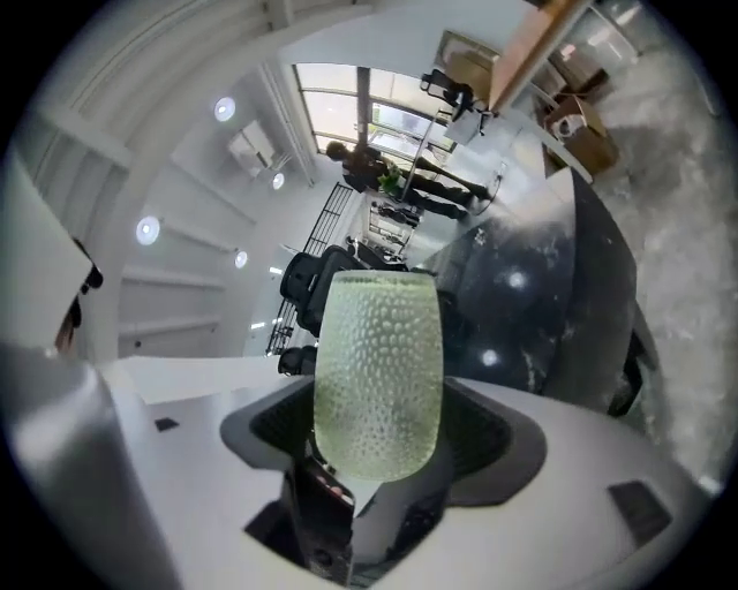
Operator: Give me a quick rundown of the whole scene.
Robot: Fisheye wrist view of a bright indoor workspace, tilted on its side, with a pale green textured glass at the gripper. Behind it are a dark shiny tabletop, black chairs and large windows. There's also a cardboard box on the grey floor and round lights on the white ceiling.
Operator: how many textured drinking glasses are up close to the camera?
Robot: Just one
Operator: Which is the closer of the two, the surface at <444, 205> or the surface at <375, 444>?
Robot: surface at <375, 444>
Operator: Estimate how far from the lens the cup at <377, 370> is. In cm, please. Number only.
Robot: 7.7
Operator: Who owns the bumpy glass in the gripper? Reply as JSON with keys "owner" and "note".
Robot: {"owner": null, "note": "can't tell from the photo"}
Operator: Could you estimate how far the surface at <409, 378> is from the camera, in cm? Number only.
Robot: 7.6
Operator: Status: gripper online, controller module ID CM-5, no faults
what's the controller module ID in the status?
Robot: The controller module ID is CM-5.
